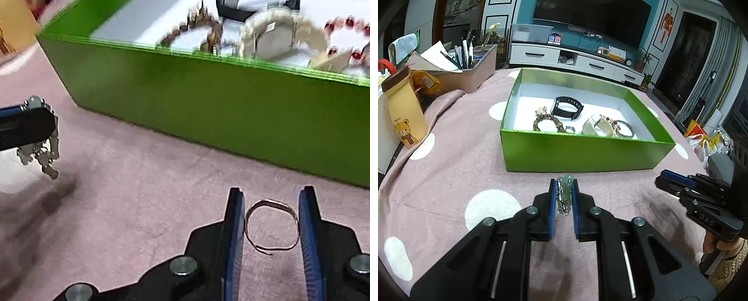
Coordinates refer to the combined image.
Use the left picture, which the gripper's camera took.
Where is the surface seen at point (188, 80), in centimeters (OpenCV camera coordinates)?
(0.1, -3.4, 16.9)

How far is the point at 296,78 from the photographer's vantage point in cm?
13.0

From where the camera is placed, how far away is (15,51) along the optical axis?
0.405 metres

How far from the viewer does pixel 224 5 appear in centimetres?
27.6

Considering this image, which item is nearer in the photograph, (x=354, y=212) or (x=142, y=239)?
(x=354, y=212)

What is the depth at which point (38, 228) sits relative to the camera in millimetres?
220

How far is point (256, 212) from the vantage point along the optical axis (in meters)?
0.180

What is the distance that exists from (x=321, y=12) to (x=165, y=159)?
18.5cm

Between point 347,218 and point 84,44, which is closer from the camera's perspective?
point 347,218

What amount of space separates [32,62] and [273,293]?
1.150 feet

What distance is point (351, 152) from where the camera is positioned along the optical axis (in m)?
0.149

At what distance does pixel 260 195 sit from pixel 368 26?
16.3cm

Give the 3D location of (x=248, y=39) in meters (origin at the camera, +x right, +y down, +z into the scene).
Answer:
(0.040, -0.073, 0.221)

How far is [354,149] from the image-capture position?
146 millimetres

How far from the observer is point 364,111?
125 mm

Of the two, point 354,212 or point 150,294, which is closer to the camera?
point 150,294

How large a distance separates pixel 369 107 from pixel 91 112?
0.704 ft

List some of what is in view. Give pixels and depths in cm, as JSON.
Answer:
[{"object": "green box", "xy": [279, 109], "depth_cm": 15.1}]
